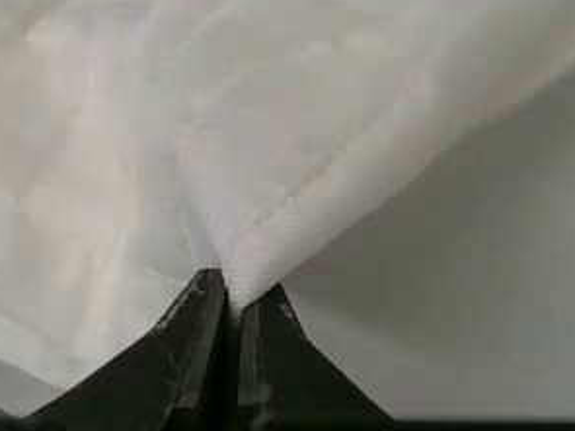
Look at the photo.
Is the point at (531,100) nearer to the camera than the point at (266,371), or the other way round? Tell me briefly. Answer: The nearer one is the point at (266,371).
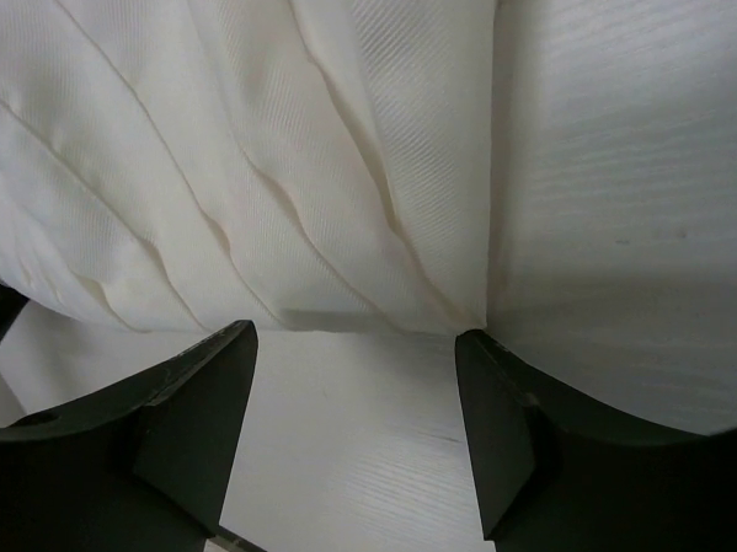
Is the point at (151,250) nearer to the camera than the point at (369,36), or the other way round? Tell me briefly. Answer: The nearer one is the point at (369,36).
